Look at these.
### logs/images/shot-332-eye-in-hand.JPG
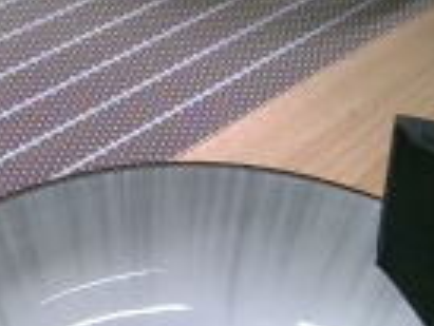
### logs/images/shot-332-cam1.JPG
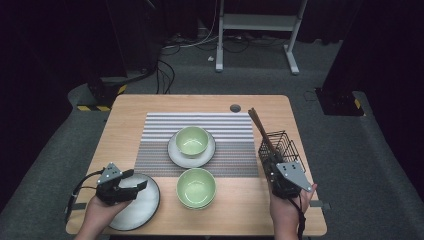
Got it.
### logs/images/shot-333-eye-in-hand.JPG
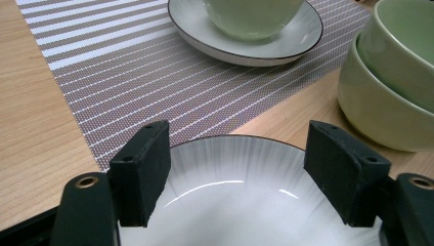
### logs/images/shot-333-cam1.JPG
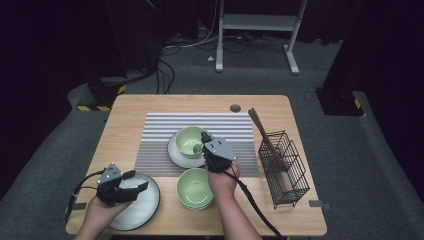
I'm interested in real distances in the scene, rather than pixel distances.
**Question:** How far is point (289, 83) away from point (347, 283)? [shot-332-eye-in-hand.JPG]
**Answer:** 81 millimeters

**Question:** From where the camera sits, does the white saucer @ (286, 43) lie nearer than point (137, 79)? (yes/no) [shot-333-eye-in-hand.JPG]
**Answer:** No

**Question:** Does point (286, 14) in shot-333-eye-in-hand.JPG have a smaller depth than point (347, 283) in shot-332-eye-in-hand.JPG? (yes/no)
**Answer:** No

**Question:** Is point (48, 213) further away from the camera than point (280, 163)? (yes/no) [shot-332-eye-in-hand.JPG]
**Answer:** No

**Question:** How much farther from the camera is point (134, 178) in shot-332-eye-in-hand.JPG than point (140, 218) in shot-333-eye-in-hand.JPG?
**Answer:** 70 millimeters

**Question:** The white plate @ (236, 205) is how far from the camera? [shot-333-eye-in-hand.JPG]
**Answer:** 148 millimeters

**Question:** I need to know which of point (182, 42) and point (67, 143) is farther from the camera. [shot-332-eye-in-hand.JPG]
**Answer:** Point (182, 42)

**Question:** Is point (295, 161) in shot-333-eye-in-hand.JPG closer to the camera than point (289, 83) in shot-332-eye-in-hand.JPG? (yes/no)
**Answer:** Yes

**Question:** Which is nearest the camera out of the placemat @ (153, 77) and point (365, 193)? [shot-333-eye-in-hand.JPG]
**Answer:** Point (365, 193)

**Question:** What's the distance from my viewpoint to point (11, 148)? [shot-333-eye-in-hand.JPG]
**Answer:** 163 millimeters

